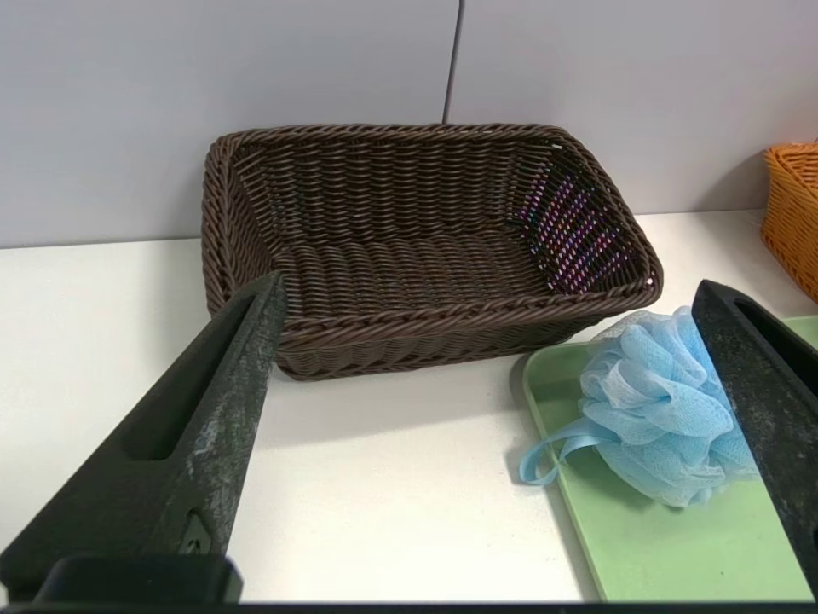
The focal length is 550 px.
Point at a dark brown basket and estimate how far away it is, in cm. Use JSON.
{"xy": [452, 240], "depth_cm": 49.7}
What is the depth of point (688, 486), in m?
0.321
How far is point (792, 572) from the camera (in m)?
0.349
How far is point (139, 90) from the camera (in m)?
0.372
